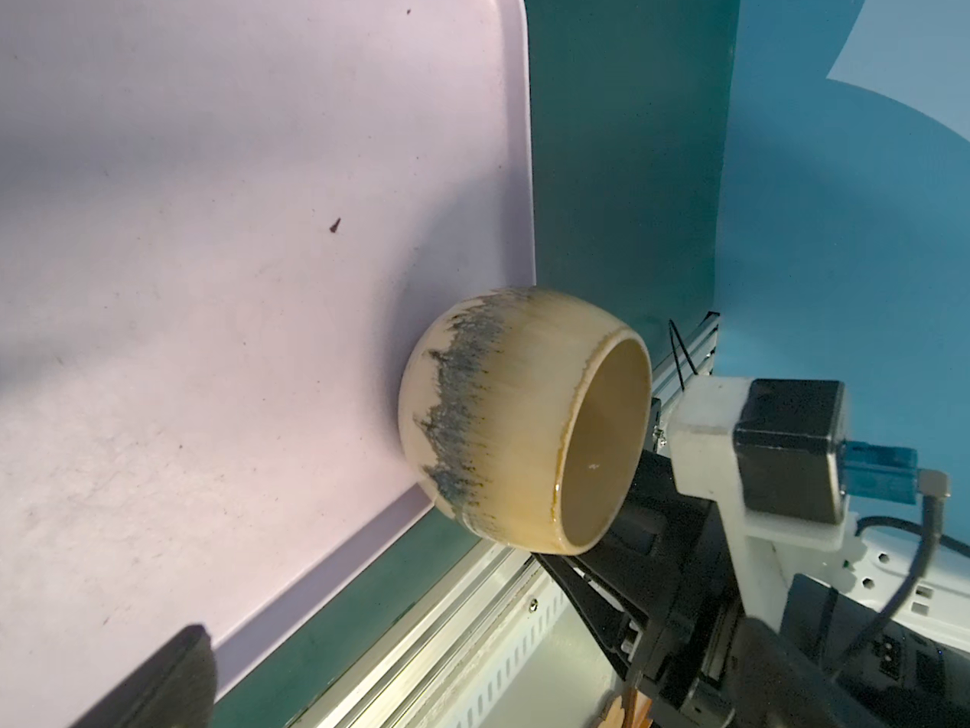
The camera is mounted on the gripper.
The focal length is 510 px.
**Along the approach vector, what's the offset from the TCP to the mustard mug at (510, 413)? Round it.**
0.09 m or so.

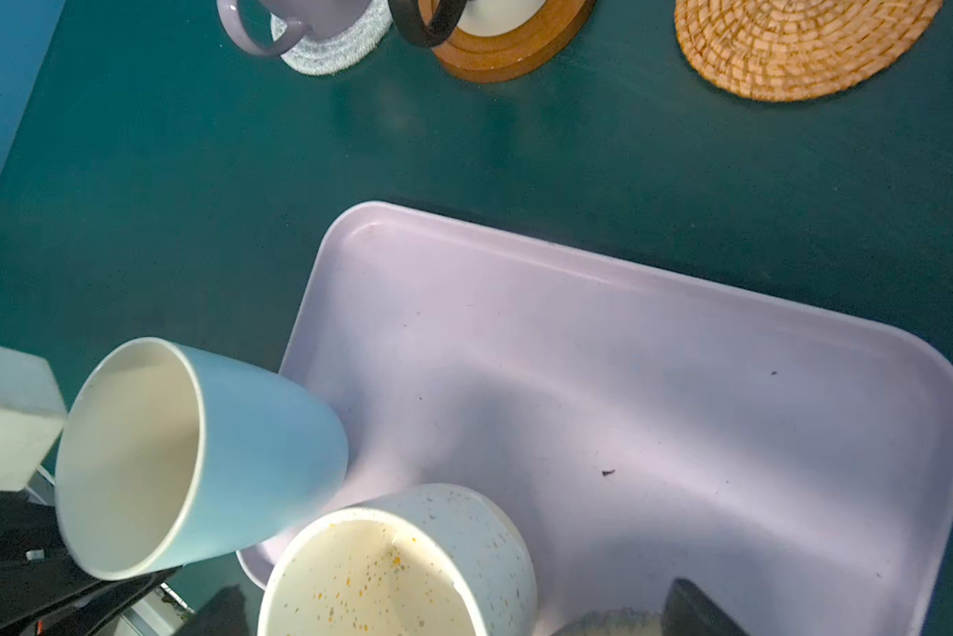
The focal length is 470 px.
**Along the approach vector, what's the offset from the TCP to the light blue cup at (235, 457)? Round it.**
0.08 m or so.

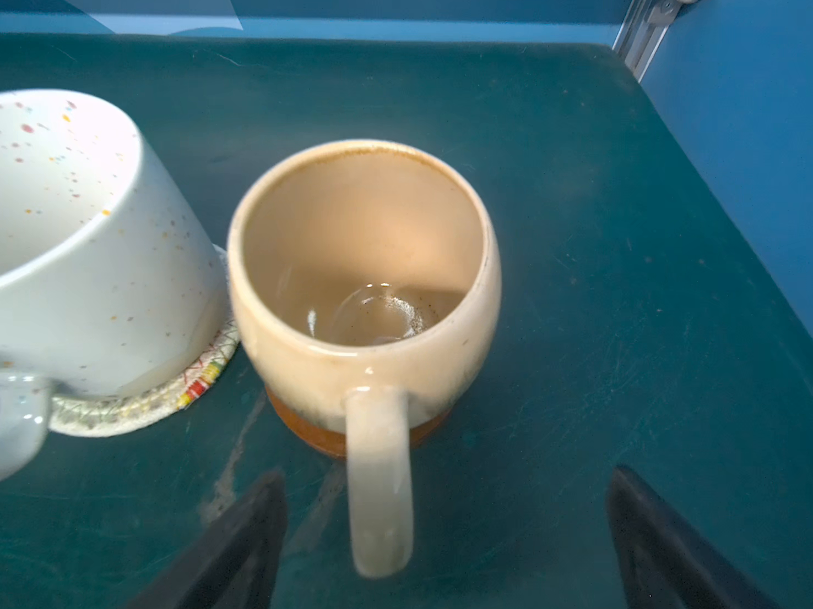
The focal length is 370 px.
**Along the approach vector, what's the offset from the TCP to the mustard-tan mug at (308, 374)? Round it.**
0.02 m or so.

